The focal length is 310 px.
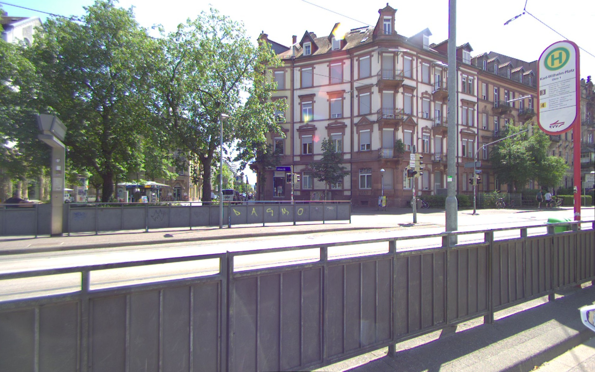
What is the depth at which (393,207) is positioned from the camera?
27.9m

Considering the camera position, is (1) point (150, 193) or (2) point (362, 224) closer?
(2) point (362, 224)

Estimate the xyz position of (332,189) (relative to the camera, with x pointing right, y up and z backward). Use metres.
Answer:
(3.56, -0.10, -32.63)

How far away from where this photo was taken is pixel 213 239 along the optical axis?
369 inches

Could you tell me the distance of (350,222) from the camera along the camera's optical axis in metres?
13.3

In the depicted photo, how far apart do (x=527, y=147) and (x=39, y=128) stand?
40.1m

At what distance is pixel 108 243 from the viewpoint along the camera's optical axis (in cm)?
818

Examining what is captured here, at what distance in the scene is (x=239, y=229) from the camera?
1046 centimetres

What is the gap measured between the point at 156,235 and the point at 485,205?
30676 mm

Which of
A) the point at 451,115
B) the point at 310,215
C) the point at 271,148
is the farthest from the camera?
the point at 271,148

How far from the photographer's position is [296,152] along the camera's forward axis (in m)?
34.3

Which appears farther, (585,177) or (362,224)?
(585,177)

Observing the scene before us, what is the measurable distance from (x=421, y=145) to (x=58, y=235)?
33207 millimetres

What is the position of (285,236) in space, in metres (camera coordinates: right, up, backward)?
(-0.46, -1.51, -9.85)

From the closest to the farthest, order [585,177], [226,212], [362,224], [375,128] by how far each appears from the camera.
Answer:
[226,212]
[362,224]
[375,128]
[585,177]

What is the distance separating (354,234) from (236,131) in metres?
12.4

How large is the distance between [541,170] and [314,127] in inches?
950

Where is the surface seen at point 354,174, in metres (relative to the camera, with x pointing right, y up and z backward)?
(5.66, 1.40, -31.50)

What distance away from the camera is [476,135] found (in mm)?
37320

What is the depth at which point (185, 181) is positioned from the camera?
65882 mm

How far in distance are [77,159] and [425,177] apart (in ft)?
100

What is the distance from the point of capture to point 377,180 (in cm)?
3014

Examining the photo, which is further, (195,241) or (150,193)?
(150,193)
